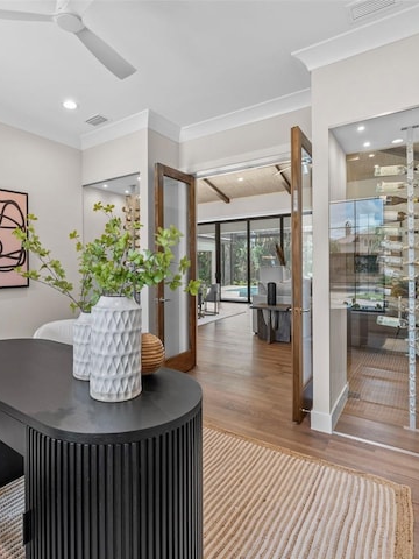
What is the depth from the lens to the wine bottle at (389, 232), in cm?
277.5
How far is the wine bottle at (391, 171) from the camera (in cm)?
277.8
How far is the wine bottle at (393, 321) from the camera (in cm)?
282.0
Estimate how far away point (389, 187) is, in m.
2.781
